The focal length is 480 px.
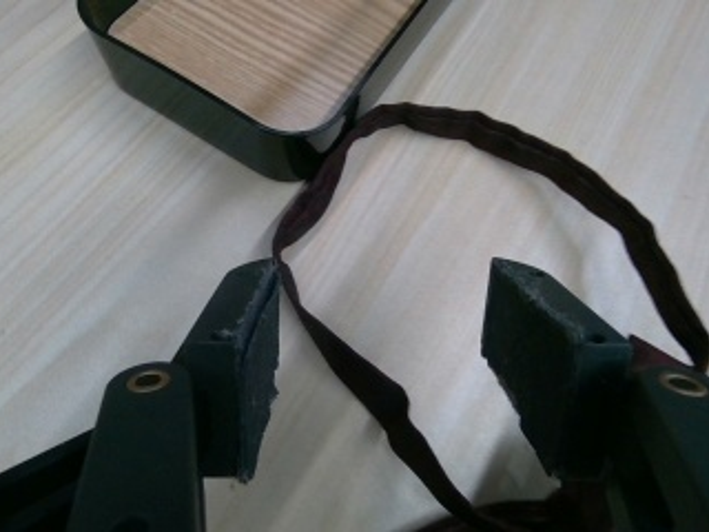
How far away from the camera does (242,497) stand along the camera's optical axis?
0.139 metres

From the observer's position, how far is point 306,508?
0.140 m

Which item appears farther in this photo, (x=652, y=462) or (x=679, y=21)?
(x=679, y=21)

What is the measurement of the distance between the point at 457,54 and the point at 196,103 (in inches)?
4.58

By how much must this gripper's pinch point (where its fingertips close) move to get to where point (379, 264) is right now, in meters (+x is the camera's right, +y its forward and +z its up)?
(0.002, 0.056, 0.008)

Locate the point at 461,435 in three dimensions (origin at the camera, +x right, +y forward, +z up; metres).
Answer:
(0.034, 0.154, -0.054)

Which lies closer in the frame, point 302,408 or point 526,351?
point 526,351

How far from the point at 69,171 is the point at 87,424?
0.284 feet

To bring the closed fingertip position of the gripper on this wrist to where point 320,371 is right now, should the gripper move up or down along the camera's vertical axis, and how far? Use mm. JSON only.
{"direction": "down", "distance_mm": 26}

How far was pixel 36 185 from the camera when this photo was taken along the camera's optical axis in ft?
0.530

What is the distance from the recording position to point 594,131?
0.205m

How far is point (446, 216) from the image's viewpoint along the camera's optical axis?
180 mm

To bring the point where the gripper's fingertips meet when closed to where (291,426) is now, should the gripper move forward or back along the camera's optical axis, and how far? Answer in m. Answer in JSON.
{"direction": "forward", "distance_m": 0.033}

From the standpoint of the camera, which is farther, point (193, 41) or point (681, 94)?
point (681, 94)

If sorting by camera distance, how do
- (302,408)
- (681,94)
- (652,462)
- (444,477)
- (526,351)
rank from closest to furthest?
(652,462) < (526,351) < (444,477) < (302,408) < (681,94)

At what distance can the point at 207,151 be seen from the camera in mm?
175

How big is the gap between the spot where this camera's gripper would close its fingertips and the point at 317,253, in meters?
0.059

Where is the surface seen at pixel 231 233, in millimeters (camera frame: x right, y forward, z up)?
(-43, 166, 11)

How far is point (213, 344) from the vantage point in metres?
0.070

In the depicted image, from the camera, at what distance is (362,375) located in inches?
5.83

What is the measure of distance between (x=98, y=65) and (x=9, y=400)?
0.409 feet

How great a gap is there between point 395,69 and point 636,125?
0.354ft

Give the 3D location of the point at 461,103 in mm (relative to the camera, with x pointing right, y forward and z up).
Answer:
(44, 200, 67)

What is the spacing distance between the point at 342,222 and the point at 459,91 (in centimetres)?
8.0

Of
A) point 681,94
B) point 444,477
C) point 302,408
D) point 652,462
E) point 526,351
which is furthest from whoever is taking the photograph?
point 681,94

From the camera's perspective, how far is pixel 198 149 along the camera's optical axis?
0.573ft

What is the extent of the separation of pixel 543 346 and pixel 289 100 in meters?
0.133
